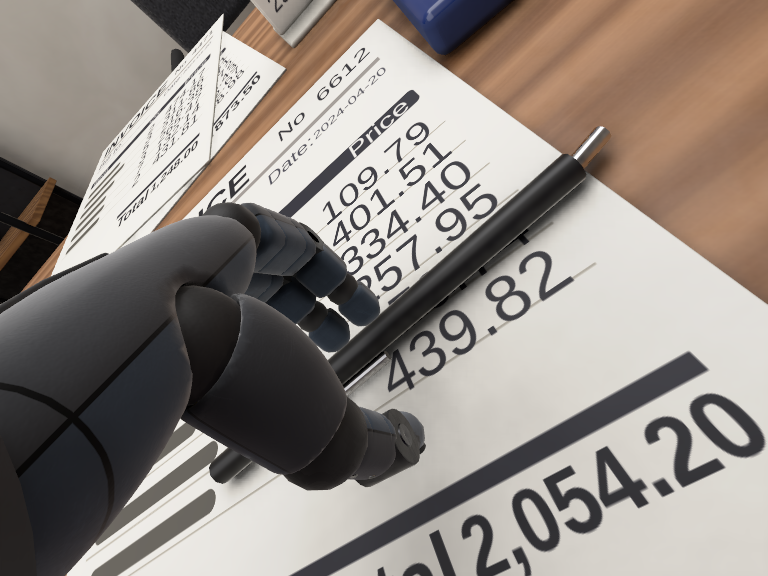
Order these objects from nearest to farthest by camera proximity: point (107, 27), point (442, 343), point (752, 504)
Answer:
point (752, 504), point (442, 343), point (107, 27)

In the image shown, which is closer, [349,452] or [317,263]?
[349,452]

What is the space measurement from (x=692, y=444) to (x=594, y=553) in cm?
4.8

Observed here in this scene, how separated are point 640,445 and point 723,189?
0.346 ft

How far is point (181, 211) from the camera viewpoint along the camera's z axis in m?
0.491

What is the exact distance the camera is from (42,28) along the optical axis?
148.0 cm

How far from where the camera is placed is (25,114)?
5.333ft

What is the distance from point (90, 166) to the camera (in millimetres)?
1844

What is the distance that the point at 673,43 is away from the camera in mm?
184

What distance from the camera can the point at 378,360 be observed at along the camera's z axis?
198mm

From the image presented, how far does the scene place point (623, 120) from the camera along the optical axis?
182mm

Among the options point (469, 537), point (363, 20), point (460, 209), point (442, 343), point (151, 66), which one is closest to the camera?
point (469, 537)

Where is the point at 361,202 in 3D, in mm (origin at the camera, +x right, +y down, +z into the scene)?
(-16, -63, 271)

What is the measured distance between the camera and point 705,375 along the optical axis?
12.4 cm

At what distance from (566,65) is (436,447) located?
0.738 ft

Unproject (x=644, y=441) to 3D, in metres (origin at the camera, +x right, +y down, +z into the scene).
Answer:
(0.089, 0.052, 0.126)

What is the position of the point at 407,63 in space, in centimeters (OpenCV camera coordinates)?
(2.0, -19.1, 31.4)

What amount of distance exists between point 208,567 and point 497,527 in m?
0.175

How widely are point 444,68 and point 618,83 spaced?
131mm

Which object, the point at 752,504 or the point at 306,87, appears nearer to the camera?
the point at 752,504

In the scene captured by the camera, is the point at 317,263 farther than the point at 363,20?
No

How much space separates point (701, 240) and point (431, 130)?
6.81 inches

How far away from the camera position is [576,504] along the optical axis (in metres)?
0.129
